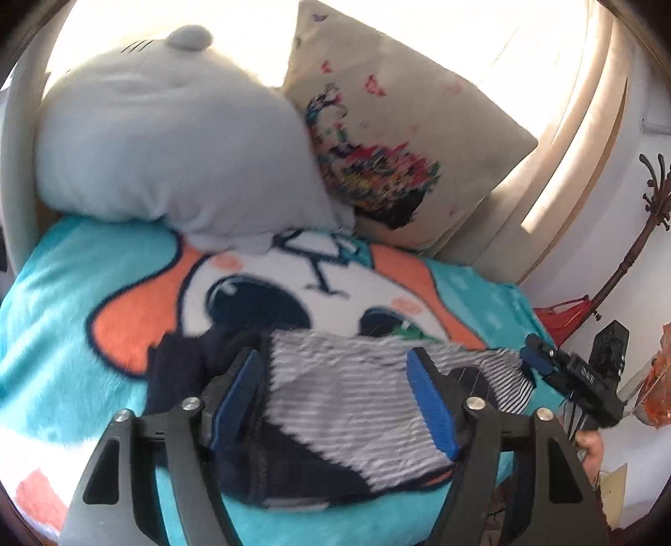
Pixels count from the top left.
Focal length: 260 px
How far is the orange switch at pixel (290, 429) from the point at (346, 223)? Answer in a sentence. I can't see the orange switch here.
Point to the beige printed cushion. (399, 139)
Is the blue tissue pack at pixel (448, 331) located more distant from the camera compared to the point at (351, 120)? I can't tell, because I don't see any blue tissue pack.
